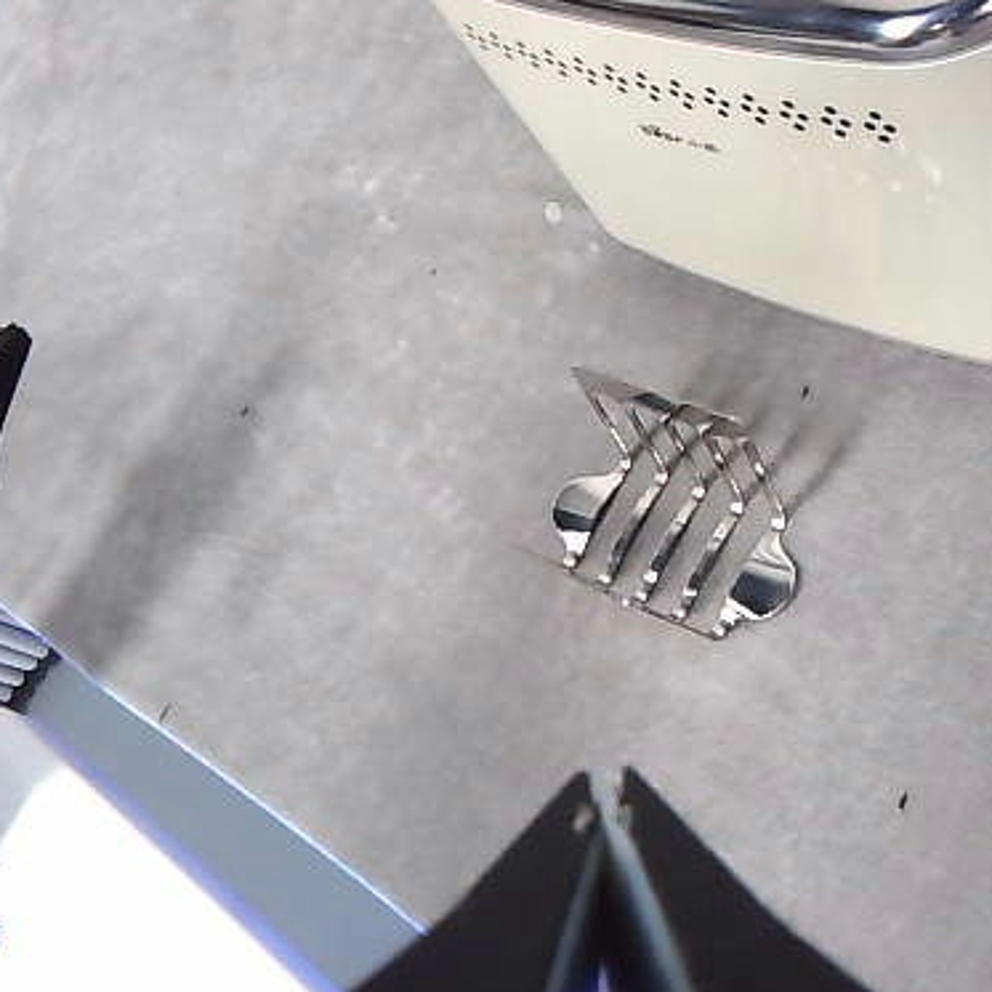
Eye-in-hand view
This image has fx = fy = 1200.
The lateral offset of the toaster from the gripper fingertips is 74mm right.
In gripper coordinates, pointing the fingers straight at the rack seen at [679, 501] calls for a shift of 29mm right and 75mm down.
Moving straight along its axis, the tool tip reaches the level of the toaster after 243mm.
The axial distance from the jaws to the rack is 350mm.
